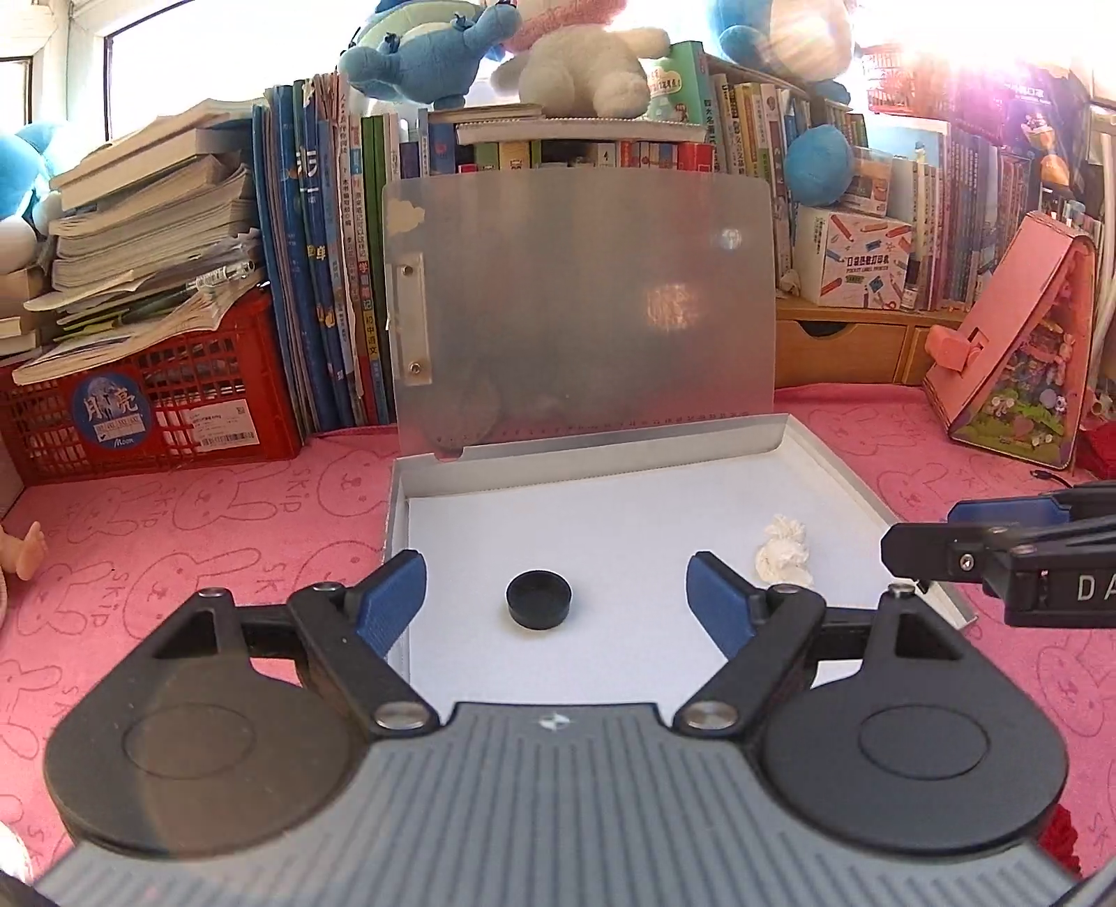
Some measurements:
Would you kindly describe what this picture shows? A robot gripper faces a shallow, white-lined box holding a round black object and a crumpled white one, with books and plush toys behind it.
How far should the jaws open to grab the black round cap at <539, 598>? 3.3 cm
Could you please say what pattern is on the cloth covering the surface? It has outlined rabbit drawings and the word "SKIP" on it.
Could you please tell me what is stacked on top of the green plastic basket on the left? The basket on the left is actually red, and it has books and papers stacked on it.
